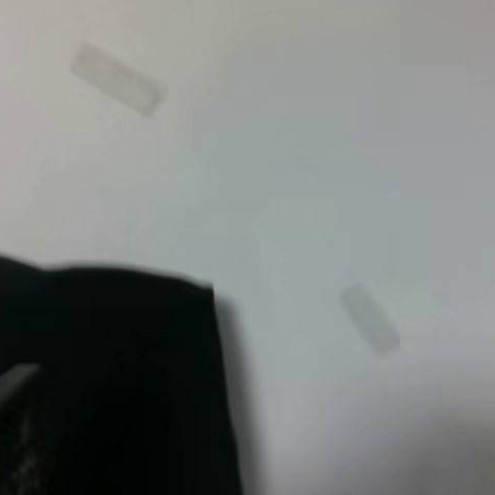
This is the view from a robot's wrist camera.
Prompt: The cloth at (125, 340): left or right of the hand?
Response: Left.

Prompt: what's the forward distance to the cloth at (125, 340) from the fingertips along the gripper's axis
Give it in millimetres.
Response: 51 millimetres.

